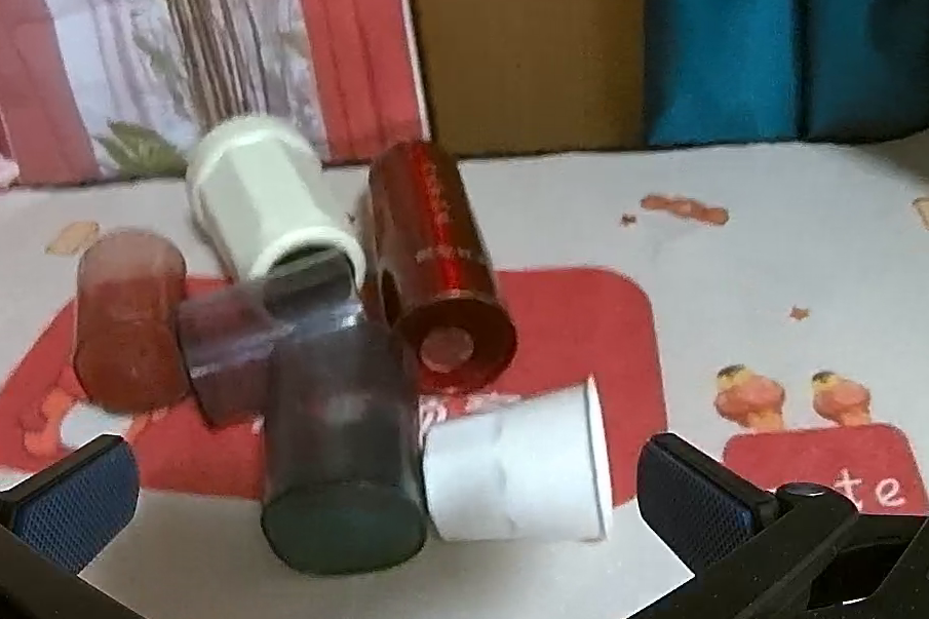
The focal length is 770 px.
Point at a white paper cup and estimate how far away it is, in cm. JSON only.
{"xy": [517, 472], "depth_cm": 26.8}
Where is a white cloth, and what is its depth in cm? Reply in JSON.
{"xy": [887, 282], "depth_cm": 38.3}
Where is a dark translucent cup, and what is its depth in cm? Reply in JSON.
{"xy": [338, 467], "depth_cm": 27.7}
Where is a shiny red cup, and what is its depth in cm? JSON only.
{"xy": [440, 252], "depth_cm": 38.3}
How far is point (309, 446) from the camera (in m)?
0.289
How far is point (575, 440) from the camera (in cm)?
26.2
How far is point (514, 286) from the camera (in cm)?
44.3
